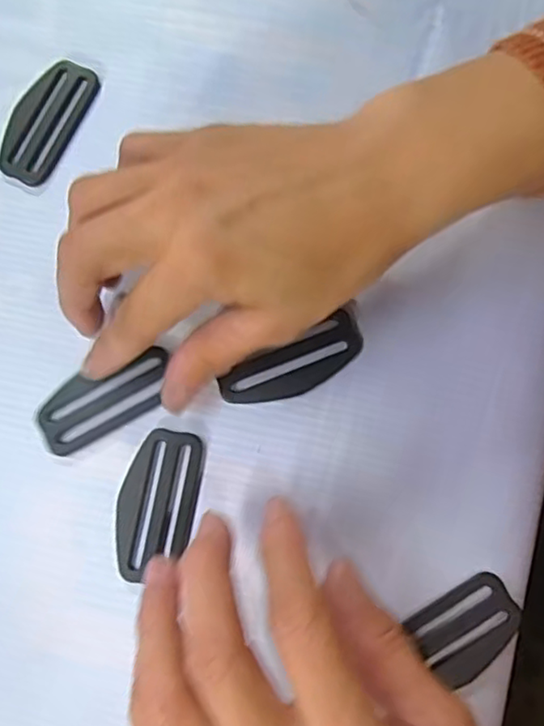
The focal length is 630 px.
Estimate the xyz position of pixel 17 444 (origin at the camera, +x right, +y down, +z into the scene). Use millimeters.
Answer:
(-103, 33, 255)

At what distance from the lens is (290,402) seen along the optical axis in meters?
0.26

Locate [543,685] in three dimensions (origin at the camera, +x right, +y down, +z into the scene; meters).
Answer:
(0.165, 0.196, 0.383)

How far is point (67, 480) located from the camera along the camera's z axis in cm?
25.0

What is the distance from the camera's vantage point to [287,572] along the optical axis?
18.0cm

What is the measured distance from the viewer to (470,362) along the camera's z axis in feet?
0.84

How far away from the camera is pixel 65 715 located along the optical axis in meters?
0.23

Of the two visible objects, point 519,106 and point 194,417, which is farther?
point 194,417

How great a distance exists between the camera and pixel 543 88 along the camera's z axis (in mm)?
203

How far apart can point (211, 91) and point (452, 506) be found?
8.05 inches

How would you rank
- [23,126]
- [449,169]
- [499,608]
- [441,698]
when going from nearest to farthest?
[441,698]
[449,169]
[499,608]
[23,126]

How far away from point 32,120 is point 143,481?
16.7cm

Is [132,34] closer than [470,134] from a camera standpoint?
No

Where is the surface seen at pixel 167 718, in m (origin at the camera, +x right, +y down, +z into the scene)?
(-0.027, 0.093, 0.163)

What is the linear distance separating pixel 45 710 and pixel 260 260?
18.4 cm

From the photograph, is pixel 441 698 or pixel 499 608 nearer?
pixel 441 698

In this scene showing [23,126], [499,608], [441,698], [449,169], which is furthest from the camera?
[23,126]

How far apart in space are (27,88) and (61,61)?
2.0 cm

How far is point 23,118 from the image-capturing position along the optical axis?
28.4cm

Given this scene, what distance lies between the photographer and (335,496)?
24.6 centimetres

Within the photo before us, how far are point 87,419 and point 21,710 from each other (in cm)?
11.1

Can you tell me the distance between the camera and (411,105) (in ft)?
0.70

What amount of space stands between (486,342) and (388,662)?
5.15 inches
